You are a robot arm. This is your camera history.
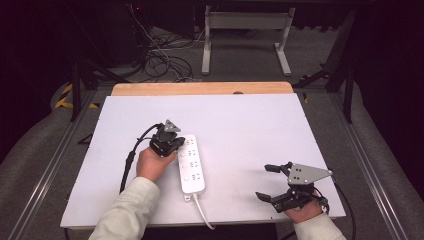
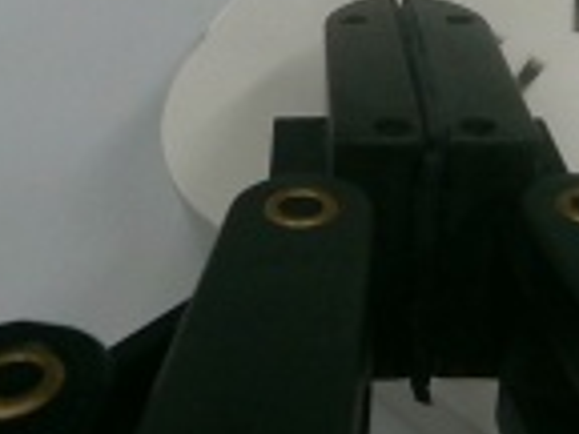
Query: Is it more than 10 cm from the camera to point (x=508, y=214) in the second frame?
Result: no
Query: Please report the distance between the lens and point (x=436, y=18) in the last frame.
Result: 10.2 cm
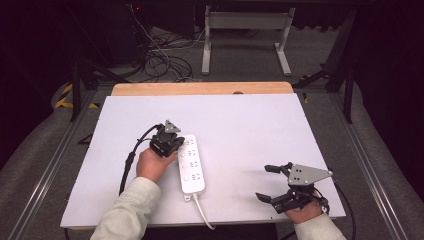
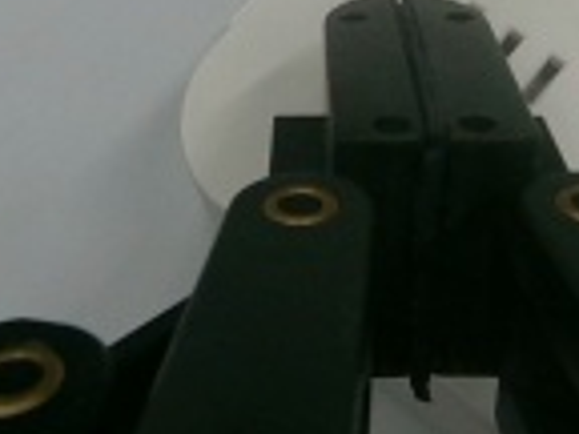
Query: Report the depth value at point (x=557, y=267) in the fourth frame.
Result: 6.8 cm
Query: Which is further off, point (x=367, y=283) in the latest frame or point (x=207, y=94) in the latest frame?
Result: point (x=207, y=94) in the latest frame
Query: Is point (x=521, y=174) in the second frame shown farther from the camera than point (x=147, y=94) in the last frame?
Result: no
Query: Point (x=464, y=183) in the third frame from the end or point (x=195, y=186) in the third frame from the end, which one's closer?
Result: point (x=464, y=183) in the third frame from the end
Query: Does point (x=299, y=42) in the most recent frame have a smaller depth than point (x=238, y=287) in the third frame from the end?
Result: no
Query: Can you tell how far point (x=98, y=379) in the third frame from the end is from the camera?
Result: 6.3 cm
